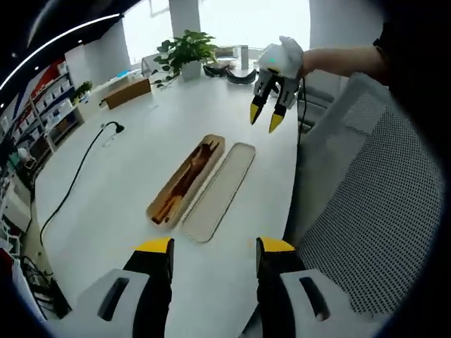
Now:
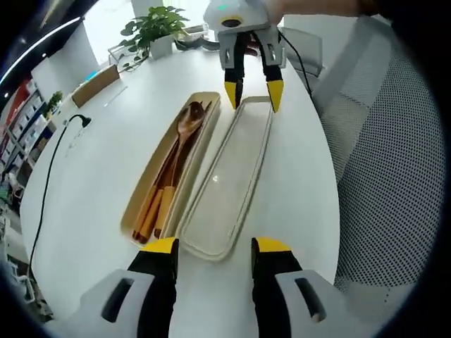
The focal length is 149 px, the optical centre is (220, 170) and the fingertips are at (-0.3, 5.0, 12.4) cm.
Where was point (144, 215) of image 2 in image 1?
[161, 209]
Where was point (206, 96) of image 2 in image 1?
[216, 138]
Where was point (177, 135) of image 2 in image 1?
[190, 164]
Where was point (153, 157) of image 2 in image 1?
[173, 176]
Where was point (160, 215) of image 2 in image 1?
[170, 211]
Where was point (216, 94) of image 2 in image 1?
[223, 138]
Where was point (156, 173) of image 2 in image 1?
[173, 186]
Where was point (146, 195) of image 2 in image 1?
[164, 198]
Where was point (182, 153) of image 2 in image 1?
[191, 177]
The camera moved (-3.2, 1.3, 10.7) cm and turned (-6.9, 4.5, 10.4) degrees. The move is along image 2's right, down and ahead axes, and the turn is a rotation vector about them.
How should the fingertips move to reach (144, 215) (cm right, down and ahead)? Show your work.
Match in image 1: (161, 209)
Lens distortion: too large to triangulate
Depth by eye ~ 13.8 cm
Right of the camera ~ -8.0 cm
Down from the camera ~ 4.8 cm
Offset = (right, down, depth) - fingertips = (-8.0, 4.8, 13.8) - (-0.3, 5.0, 12.4) = (-7.7, -0.2, 1.4) cm
Would the fingertips close on that exact spot? no
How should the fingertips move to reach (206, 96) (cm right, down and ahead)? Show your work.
Match in image 1: (216, 138)
Lens distortion: too large to triangulate
Depth by eye ~ 23.2 cm
Right of the camera ~ -2.3 cm
Down from the camera ~ -12.7 cm
Offset = (right, down, depth) - fingertips = (-2.3, -12.7, 23.2) - (-0.3, 5.0, 12.4) = (-2.0, -17.7, 10.8) cm
Would the fingertips close on that exact spot? no
